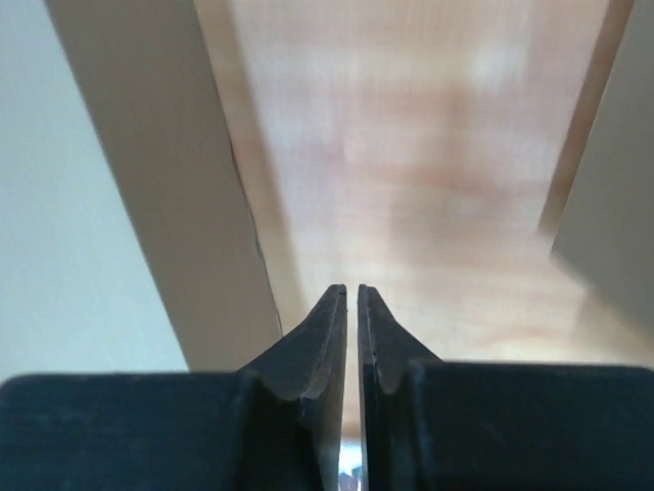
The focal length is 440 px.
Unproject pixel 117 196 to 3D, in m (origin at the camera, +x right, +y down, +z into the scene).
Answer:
(-0.056, -0.013, 0.120)

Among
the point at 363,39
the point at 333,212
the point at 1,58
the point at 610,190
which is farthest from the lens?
the point at 333,212

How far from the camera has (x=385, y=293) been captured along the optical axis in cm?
19.4

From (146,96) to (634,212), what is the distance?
0.14 metres

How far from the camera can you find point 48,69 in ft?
0.34

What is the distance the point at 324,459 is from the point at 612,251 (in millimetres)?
107

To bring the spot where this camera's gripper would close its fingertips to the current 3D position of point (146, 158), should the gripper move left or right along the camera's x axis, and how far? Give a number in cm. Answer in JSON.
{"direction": "left", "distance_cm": 5.5}

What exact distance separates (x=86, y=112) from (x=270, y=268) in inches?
4.26

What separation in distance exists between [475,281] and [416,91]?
3.19 inches

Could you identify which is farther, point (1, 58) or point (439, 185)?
point (439, 185)

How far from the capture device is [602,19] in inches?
5.11

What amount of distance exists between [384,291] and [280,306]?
0.05m

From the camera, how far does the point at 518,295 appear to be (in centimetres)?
17.9

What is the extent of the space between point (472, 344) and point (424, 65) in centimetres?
12.1

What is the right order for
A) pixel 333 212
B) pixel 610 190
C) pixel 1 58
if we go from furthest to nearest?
pixel 333 212 → pixel 610 190 → pixel 1 58

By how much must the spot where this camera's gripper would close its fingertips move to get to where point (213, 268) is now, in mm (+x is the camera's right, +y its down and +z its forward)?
(-44, -9, 13)

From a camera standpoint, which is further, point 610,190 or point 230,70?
point 230,70

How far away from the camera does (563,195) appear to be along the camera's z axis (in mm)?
156

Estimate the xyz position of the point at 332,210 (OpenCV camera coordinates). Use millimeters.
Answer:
(3, -15, 182)

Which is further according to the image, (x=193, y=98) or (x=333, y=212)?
(x=333, y=212)

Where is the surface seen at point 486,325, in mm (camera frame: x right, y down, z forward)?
(70, 35, 189)

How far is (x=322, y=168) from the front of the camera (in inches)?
6.87

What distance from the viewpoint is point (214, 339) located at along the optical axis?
6.33 inches

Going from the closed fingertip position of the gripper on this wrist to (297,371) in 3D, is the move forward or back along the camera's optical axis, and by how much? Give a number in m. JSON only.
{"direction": "back", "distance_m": 0.072}

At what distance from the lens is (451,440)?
0.03 meters

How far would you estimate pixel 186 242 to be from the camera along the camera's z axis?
5.84 inches

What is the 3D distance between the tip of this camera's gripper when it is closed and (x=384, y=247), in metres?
0.04
